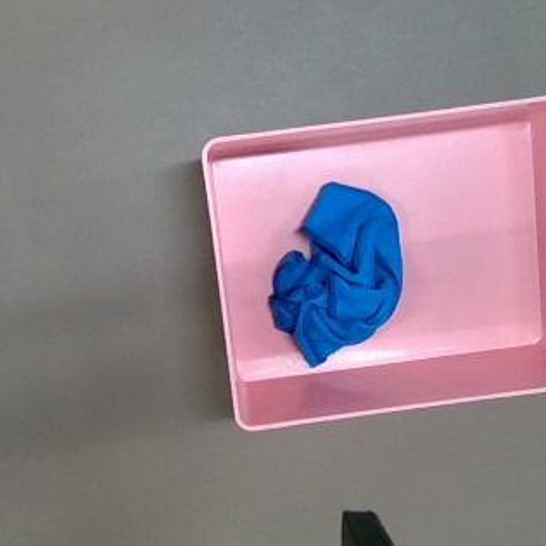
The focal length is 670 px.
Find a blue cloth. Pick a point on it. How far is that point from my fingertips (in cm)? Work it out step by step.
Where the fingertips would meet: at (145, 526), depth ≈ 16.4 cm
Blue cloth: at (332, 298), depth ≈ 60.0 cm
Forward = object depth - fingertip depth = 60.0 - 16.4 = 43.6 cm
Right of the fingertips ≈ 13.9 cm
Down from the fingertips ≈ -4.6 cm
Straight-line distance = √(forward² + right² + down²) = √(43.6² + 13.9² + (-4.6)²) = 46.0 cm
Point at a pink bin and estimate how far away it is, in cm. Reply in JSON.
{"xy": [498, 189], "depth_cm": 62.3}
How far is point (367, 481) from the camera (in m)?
0.67
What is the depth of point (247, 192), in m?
0.62
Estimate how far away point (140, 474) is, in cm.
66.6
